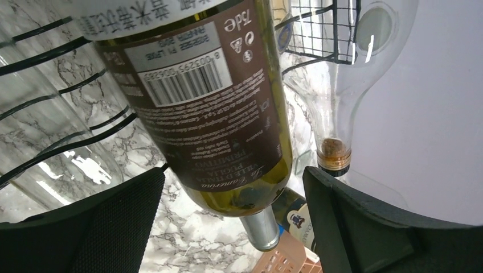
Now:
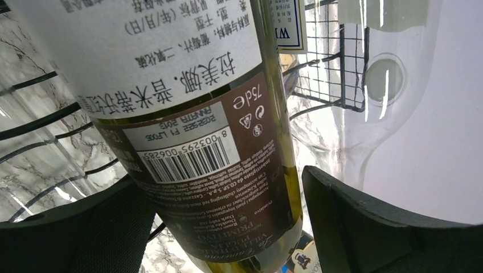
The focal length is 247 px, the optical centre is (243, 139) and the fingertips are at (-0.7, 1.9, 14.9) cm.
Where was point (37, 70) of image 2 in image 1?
[33, 24]
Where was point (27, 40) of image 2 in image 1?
out of view
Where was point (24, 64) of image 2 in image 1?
[19, 17]
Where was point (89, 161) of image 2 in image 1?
[90, 119]
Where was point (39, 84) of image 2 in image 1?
[35, 38]
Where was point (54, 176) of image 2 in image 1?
[57, 133]
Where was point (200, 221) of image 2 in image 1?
[197, 147]
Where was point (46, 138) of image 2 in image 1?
[50, 91]
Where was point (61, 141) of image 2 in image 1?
[63, 95]
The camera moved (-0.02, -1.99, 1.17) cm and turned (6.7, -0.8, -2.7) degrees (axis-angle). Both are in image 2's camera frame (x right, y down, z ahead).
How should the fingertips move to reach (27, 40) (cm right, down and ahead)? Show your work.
Match in image 1: out of view, so can't triangulate
Depth by eye ≈ 16.3 cm
Right of the camera ≈ -14.4 cm
Down from the camera ≈ -6.7 cm
From the fingertips = (right, down, depth) - fingertips = (-14.4, -6.7, 16.3) - (-0.7, 1.9, 14.9) = (-13.7, -8.6, 1.4) cm
Between the fingers? no
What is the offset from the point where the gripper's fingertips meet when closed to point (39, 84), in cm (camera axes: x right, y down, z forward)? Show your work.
Match in image 1: (35, 38)
Lens distortion: small
With the camera's turn undone = (35, 38) rotated by (-6.7, 0.8, 2.7) degrees = (53, 62)
Shift in y = 62 - 84 = -22 px
Pixels from centre = 62 - 139 = -77 px
Depth = (focal length * move down - pixels from centre * move ahead) / shift = (247 * (-1.99) - (-77) * 1.17) / (-22) = (-491.53 - (-90.09)) / (-22) = -401.44 / (-22) = 18.2 cm
Right of the camera ≈ -15.3 cm
Down from the camera ≈ -4.1 cm
From the fingertips = (right, down, depth) - fingertips = (-15.3, -4.1, 18.2) - (-0.7, 1.9, 14.9) = (-14.6, -6.0, 3.3) cm
Between the fingers? no
